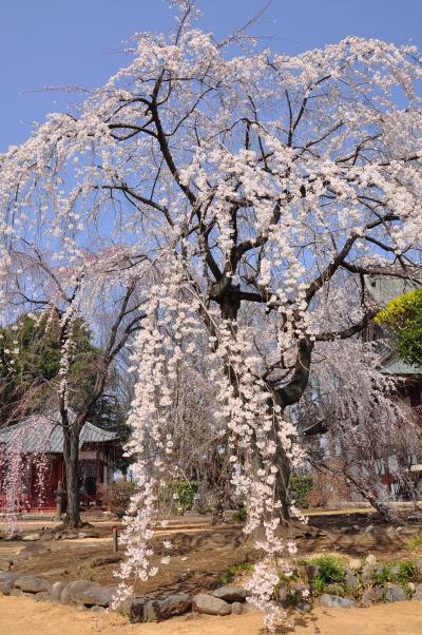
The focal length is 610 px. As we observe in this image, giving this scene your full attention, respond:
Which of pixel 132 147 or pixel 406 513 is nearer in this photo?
pixel 132 147

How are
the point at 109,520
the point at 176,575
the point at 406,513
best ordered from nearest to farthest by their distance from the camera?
the point at 176,575, the point at 406,513, the point at 109,520

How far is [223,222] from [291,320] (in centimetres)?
130

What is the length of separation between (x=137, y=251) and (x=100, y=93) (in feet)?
10.5

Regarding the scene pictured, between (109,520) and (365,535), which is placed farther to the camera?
(109,520)

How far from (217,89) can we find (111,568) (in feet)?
19.8

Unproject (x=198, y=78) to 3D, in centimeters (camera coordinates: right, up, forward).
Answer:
(-15, 299, 767)

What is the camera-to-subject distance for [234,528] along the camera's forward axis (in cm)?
1066

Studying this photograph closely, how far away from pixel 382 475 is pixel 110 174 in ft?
42.8

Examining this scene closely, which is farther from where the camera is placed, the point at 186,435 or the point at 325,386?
the point at 325,386

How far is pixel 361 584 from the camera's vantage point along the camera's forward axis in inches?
231

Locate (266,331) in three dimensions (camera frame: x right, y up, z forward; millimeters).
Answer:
(1107, -285, 12273)

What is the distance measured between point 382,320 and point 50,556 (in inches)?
237

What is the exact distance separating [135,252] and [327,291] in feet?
11.0

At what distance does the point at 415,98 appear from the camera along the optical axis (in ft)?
27.0

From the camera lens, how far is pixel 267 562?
5.34 m

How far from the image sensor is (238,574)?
20.7 ft

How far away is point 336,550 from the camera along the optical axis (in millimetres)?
7180

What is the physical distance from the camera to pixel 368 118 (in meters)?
8.35

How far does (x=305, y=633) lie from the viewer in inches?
197

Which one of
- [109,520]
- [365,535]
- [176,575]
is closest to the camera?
[176,575]

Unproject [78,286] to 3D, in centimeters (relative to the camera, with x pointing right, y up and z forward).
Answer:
(-233, 55, 1080)

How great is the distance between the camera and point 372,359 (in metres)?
13.6
